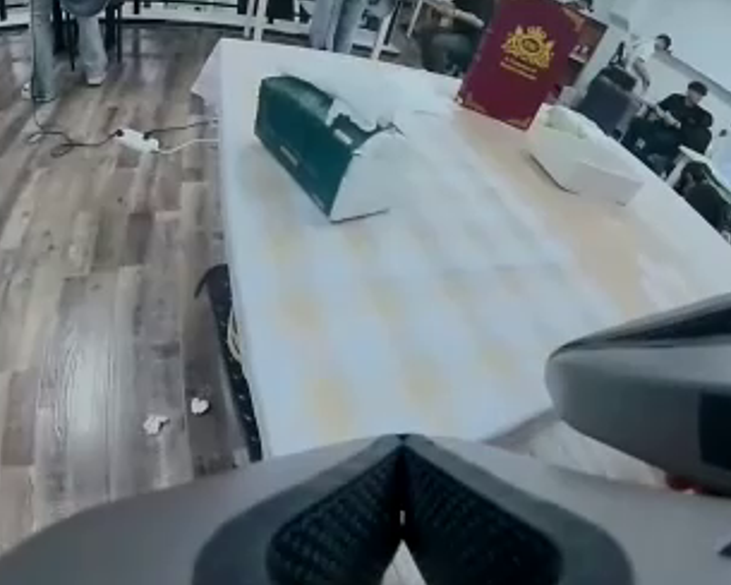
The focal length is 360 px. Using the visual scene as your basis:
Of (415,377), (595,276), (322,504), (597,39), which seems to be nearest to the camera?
(322,504)

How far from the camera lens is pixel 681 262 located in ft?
1.706

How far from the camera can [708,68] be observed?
9.392 feet

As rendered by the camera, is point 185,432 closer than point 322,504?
No

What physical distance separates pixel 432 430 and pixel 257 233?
20.6cm

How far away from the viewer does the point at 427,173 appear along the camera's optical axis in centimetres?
44.5

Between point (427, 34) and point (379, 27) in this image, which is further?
point (427, 34)

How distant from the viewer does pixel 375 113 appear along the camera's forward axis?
0.884 ft

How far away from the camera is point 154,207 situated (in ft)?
4.313

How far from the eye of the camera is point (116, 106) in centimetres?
169.0

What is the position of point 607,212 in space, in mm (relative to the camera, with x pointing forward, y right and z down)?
(551, 430, -139)

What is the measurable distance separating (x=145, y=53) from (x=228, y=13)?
1175 mm

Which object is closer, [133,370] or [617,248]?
[617,248]

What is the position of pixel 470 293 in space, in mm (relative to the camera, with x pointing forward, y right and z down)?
(320, 96, 2)

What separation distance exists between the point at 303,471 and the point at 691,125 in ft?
15.513

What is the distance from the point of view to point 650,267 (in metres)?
0.467

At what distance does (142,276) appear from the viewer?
1.118m

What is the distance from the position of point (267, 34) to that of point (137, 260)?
289.9 centimetres

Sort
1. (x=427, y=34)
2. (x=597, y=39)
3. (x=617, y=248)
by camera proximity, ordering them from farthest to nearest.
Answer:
(x=597, y=39) → (x=427, y=34) → (x=617, y=248)

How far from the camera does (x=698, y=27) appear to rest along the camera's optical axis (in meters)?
2.807

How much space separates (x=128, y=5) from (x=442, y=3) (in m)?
2.972

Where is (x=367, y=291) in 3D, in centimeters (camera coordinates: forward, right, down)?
(29.1, 0.2, -0.1)

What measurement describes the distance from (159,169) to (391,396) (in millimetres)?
1655
